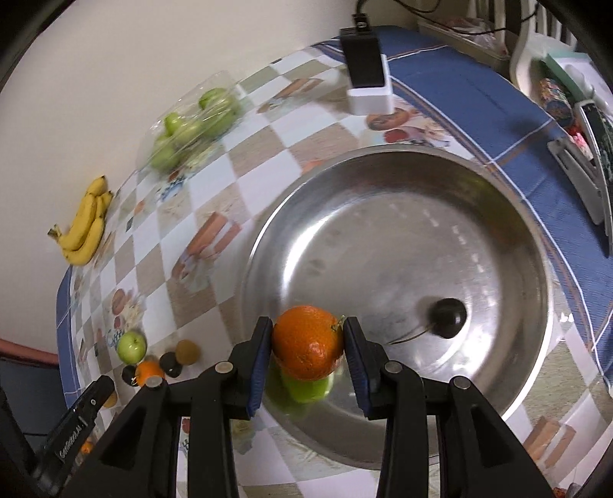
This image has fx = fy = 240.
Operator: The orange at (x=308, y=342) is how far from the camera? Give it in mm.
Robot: 102 millimeters.
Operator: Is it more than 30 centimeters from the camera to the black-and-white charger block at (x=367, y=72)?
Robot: No.
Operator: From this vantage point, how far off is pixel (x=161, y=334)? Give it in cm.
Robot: 22.5 centimeters.
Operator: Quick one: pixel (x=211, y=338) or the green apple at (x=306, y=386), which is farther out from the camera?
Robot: Pixel (x=211, y=338).
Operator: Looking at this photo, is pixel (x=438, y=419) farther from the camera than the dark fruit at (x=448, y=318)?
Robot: No.
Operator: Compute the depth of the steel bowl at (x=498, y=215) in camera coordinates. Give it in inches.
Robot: 5.0 inches.
